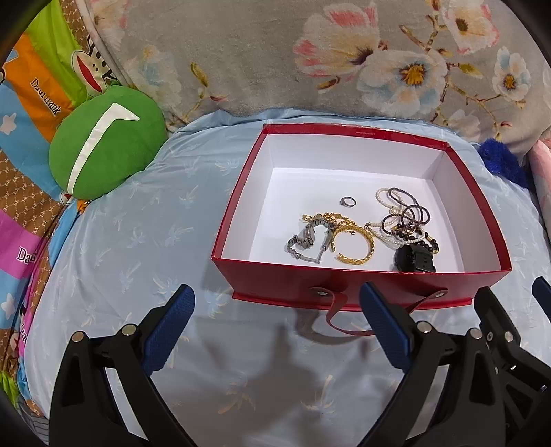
### Q: distance between pixel (220, 148) and pixel (221, 140)?
(A) 58 millimeters
(B) 33 millimeters
(B) 33 millimeters

### What's the distance from my viewpoint to pixel (221, 140)?
(A) 2093 millimeters
(B) 961 millimeters
(C) 442 millimeters
(C) 442 millimeters

### From the camera's point of view, is pixel (416, 163) or pixel (356, 281) farther away?
(A) pixel (416, 163)
(B) pixel (356, 281)
(A) pixel (416, 163)

### How far is pixel (199, 213) from me, looking through this camera?
(A) 1310 millimeters
(B) 659 millimeters
(C) 331 millimeters
(D) 2607 millimeters
(C) 331 millimeters

### Estimate how far from the lens pixel (393, 296) is.
(A) 174 millimeters
(B) 291 millimeters
(A) 174 millimeters

### Is pixel (220, 148) nearer to the point the photo was taken from than pixel (147, 236)?
(A) Yes
(B) No
(B) No

### Measure how far pixel (356, 281) and pixel (393, 296) are from each other.
(A) 57 millimeters
(B) 27 millimeters
(C) 13 millimeters
(D) 6 millimeters
(A) 57 millimeters

